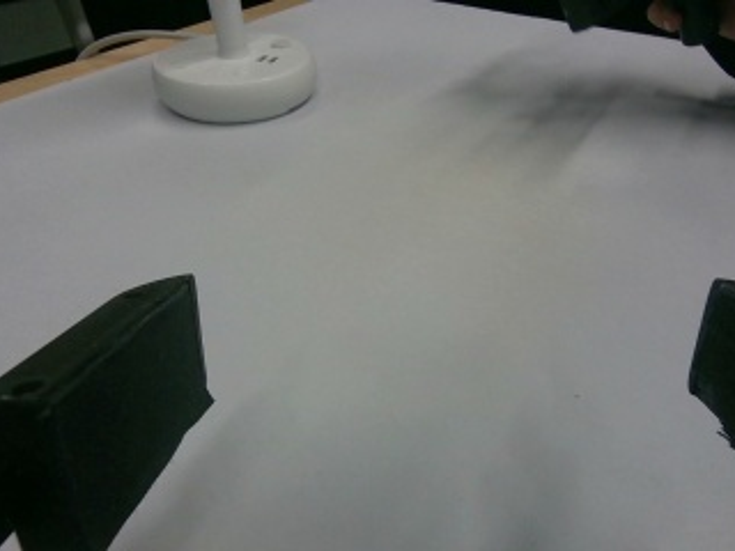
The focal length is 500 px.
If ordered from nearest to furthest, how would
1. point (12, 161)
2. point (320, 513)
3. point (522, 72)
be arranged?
point (320, 513) < point (12, 161) < point (522, 72)

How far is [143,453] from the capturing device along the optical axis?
75mm

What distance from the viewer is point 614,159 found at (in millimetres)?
313

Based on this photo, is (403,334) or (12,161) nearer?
(403,334)

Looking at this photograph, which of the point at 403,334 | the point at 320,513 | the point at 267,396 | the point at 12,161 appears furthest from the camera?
the point at 12,161

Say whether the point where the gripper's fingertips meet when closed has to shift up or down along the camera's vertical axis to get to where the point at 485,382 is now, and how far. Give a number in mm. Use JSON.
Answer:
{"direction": "down", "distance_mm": 34}

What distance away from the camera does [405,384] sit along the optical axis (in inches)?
7.29

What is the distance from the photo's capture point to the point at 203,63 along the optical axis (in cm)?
36.0

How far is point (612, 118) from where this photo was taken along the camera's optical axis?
14.20 inches

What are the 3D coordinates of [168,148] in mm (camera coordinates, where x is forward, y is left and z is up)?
(328, 128, 83)

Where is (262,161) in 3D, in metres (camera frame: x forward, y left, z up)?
(0.314, 0.065, 0.071)

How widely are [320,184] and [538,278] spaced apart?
13.7cm

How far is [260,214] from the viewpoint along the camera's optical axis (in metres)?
0.271

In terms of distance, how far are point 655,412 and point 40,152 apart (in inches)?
14.56

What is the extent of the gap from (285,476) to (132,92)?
354 millimetres

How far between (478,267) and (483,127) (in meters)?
0.154

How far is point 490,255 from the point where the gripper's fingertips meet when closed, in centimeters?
13.7

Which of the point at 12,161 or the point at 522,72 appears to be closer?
the point at 12,161

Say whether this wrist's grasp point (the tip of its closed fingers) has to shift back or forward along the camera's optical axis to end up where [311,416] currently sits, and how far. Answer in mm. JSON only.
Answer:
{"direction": "forward", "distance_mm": 64}

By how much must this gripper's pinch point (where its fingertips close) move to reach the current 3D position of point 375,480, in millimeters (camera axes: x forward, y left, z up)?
(46, 15, -59)

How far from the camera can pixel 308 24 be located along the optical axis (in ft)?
1.787

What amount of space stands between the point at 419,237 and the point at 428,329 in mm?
63

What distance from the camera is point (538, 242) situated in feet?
0.817

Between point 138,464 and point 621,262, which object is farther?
point 621,262

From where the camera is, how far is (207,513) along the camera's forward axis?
0.497 feet

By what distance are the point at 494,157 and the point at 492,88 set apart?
0.121 meters

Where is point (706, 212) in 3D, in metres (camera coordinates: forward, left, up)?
(0.267, -0.191, 0.036)
